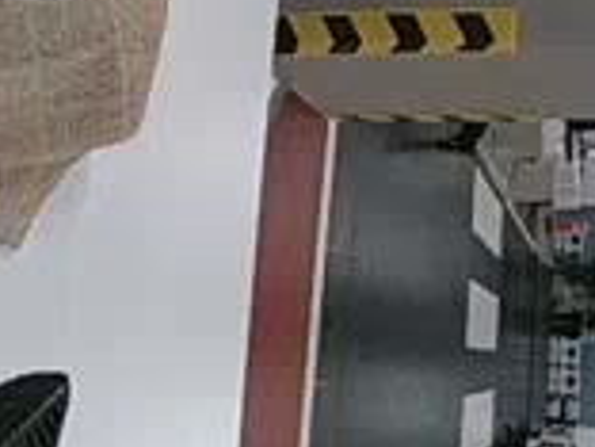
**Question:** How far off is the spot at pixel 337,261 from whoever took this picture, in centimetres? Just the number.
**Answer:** 339.1

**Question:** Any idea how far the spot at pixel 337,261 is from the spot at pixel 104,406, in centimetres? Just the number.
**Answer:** 296.5

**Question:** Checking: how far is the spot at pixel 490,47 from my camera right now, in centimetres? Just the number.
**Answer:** 218.9

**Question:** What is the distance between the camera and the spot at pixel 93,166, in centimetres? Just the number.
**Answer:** 42.2

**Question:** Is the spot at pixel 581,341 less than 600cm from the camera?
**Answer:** no

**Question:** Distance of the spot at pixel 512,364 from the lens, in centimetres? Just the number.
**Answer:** 951.7

